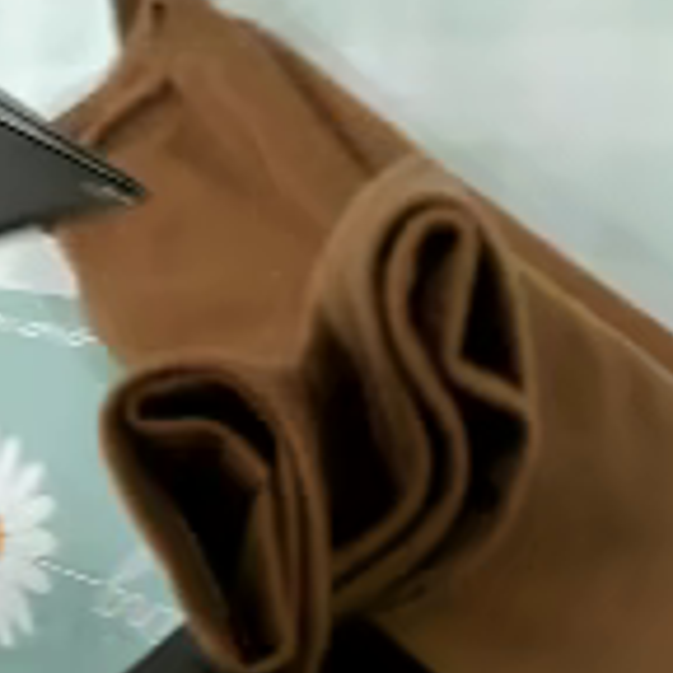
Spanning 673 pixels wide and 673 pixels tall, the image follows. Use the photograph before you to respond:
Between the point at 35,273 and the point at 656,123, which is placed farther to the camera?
the point at 35,273

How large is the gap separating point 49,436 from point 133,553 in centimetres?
8.1

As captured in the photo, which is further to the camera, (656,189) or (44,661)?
(44,661)

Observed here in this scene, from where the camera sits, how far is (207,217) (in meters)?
0.456

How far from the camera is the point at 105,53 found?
1.743 ft

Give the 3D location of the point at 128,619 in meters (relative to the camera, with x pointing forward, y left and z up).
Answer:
(0.491, 0.097, -0.133)

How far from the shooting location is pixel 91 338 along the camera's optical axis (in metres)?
0.519

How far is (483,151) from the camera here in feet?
1.359

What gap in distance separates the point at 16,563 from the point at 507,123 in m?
0.326

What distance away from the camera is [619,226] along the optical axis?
38.2 centimetres

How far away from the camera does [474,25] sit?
0.422m

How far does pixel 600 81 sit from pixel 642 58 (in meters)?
0.015

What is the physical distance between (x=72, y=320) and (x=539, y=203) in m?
0.245

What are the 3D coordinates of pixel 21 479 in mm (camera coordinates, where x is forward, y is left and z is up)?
(540, 163, -73)

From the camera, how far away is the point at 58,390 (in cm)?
53.0

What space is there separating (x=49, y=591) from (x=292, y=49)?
28.5 cm

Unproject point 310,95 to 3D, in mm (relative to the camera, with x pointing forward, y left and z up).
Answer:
(462, 11, 102)

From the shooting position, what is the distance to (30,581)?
1.737ft

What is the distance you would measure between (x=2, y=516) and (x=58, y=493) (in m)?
0.045

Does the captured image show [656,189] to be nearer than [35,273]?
Yes

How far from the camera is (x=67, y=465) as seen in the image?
20.55 inches
